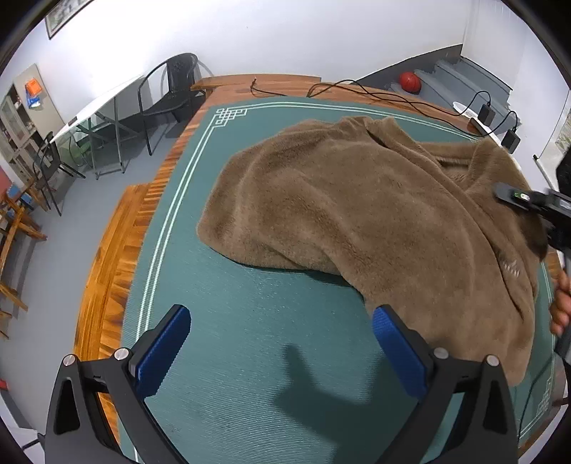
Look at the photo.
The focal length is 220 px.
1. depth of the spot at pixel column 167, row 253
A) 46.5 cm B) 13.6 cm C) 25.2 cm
C
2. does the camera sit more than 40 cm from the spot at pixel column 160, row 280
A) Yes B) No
B
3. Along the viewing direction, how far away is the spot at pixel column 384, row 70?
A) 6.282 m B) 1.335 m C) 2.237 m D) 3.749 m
B
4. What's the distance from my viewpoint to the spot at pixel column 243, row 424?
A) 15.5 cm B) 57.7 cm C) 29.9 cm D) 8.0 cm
A
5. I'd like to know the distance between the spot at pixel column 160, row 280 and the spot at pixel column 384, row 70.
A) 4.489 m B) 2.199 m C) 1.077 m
B
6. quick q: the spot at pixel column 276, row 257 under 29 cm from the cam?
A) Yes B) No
A
